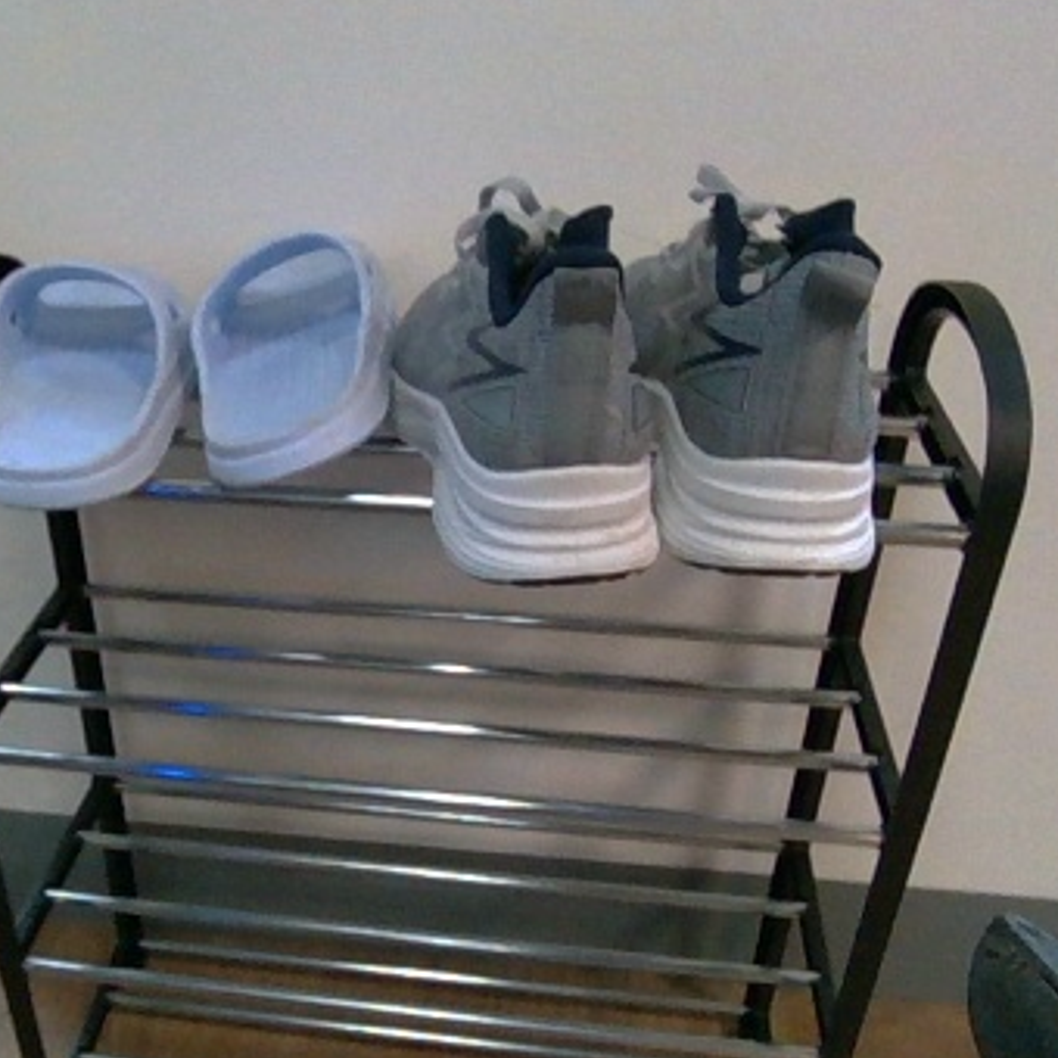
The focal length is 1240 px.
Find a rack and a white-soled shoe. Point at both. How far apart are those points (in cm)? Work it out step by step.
Rack: at (521, 1009), depth ≈ 97.5 cm
White-soled shoe: at (91, 365), depth ≈ 58.1 cm
Difference across the image ≈ 48.2 cm
Depth difference = 97.5 − 58.1 = 39.4 cm
Straight-line distance = √(difference across the image² + depth difference²) = √(48.2² + 39.4²) = 62.3 cm
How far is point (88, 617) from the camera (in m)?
0.792
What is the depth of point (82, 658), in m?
0.809
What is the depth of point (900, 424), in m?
0.510
